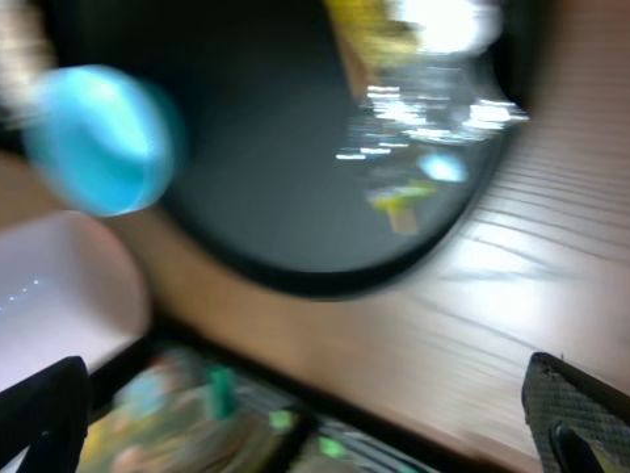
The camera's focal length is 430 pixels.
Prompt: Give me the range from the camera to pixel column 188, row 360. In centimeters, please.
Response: about 50.3 cm

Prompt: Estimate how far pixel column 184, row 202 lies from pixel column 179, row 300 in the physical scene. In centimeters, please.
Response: about 14.7 cm

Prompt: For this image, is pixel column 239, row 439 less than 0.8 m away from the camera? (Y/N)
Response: Y

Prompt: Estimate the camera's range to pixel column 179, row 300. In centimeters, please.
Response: about 49.3 cm

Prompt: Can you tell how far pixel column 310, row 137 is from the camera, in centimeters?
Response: about 29.0 cm

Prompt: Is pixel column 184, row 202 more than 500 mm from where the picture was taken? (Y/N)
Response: N

